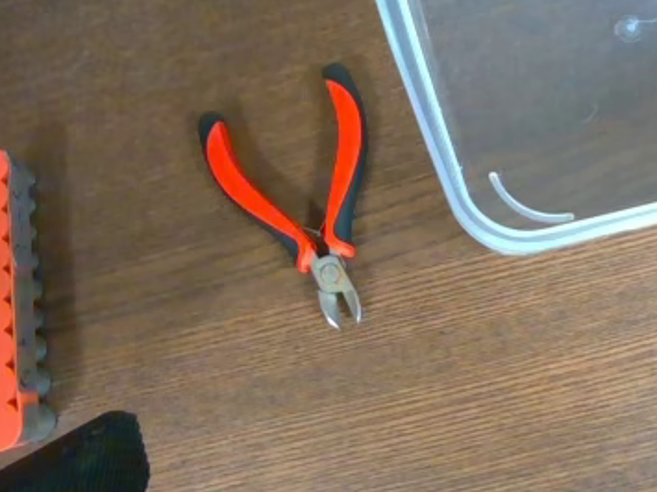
### What distance separates point (x=252, y=258) from the camera?
26.4 centimeters

### Which is more close to camera, point (x=230, y=19) or point (x=130, y=418)?
point (x=130, y=418)

### How far does point (x=356, y=185) lie from the point of view of this shot?
24.9 centimeters

### What's the distance to point (x=15, y=74) from the camera position?
30.9 centimeters

